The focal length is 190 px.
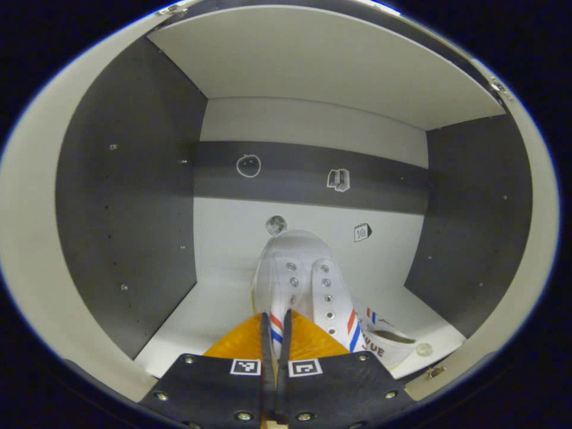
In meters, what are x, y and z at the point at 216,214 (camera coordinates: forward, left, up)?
(0.224, 0.086, 0.000)

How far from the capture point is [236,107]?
0.655ft

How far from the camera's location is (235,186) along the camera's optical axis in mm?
217

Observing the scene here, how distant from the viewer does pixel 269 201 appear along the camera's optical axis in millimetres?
222

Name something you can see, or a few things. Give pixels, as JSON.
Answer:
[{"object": "white canvas shoe", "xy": [295, 268]}, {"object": "white shelf", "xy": [311, 59]}, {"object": "shoe cabinet", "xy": [127, 196]}]

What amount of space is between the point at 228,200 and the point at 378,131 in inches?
8.59

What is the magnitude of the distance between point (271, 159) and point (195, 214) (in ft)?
0.40

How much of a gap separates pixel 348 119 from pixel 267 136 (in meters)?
0.11

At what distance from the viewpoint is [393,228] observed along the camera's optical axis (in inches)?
9.23

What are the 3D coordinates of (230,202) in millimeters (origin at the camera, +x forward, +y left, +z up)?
(222, 66, 16)

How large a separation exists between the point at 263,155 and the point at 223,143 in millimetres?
51

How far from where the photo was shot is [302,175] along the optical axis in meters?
0.22

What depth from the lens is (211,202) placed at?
220mm

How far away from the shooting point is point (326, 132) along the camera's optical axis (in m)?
0.21

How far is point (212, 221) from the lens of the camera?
0.740 feet
